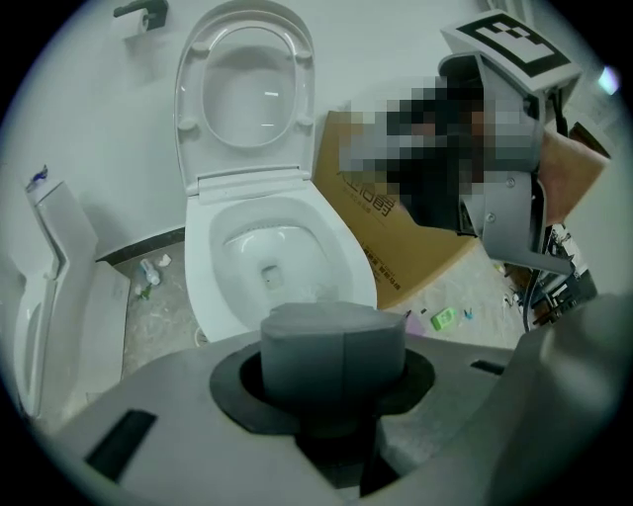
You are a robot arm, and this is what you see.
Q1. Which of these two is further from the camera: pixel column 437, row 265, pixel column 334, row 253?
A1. It would be pixel column 437, row 265.

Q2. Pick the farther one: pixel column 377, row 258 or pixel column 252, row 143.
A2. Pixel column 377, row 258 is the farther one.

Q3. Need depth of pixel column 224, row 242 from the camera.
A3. Roughly 35.9 cm from the viewpoint.

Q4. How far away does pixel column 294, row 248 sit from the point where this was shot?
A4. Approximately 50.1 cm.

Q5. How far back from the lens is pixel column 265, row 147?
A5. Looks like 34.8 cm.

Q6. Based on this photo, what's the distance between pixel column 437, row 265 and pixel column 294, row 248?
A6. My estimate is 47.8 cm.

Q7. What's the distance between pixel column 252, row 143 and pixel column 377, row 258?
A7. Roughly 61.9 cm.

